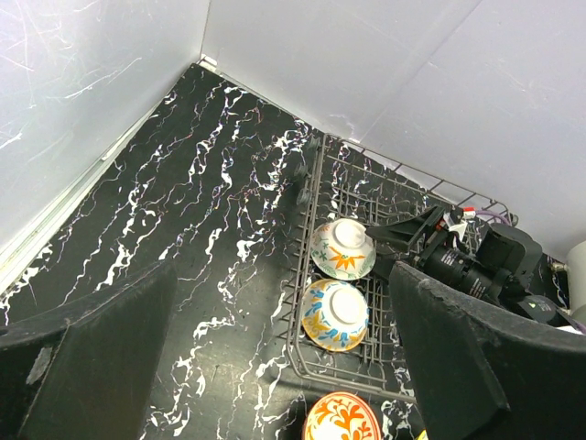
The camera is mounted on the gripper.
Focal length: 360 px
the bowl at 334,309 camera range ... 0.54 m
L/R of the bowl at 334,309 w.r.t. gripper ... Right
